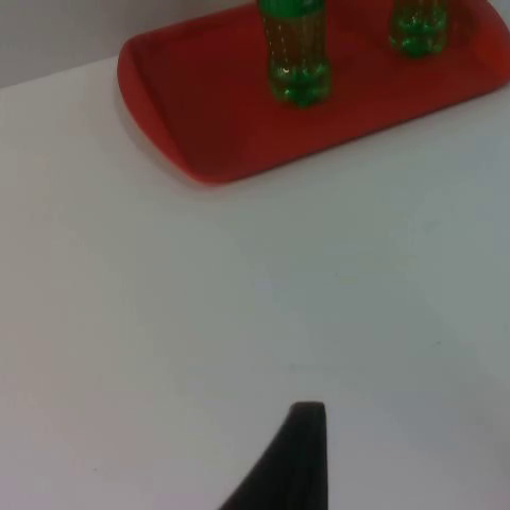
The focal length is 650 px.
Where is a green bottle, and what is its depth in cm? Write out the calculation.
Position in the image: (299, 64)
Opposite edges: (269, 54), (324, 49)
Apparent size = √((324 - 269)² + (54 - 49)²) = 55 px
Actual size ≈ 5.1 cm
Depth = focal length × actual size / apparent size = 650 × 5.1 / 55 = 60.3 cm
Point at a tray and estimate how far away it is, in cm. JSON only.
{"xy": [192, 77], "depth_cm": 67.0}
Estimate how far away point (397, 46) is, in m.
0.68
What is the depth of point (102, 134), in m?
0.62
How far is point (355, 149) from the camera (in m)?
0.60
